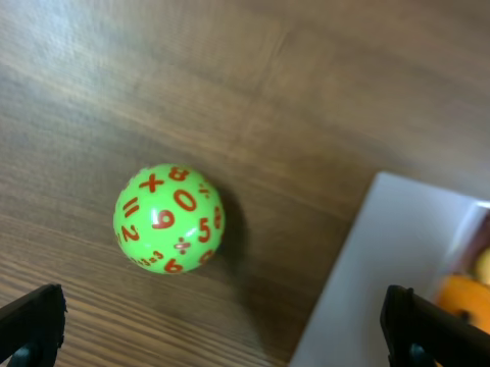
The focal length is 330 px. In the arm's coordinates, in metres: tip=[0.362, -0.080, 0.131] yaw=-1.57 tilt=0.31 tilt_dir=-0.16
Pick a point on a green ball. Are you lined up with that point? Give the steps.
Green ball: pixel (168, 215)
Spot straight below the gripper: (216, 219)
Offset right in the image: about -0.025 m
Offset up in the image: about 0.005 m
Image right, in the arm's axes = (cos(yaw), sin(yaw)) = (cos(-1.57), sin(-1.57)) = (0.001, -1.000)
Image up, in the arm's axes = (-sin(yaw), cos(yaw)) = (1.000, 0.001)
Move = offset right * image right + offset up * image up = -0.025 * (0.001, -1.000) + 0.005 * (1.000, 0.001) = (0.005, 0.025) m
New position = tip + move = (0.362, -0.080) + (0.005, 0.025) = (0.367, -0.055) m
Distance to move = sqrt(0.005^2 + 0.025^2) = 0.025 m
Lined up (within 0.02 m)? 0.025 >= 0.02, so no
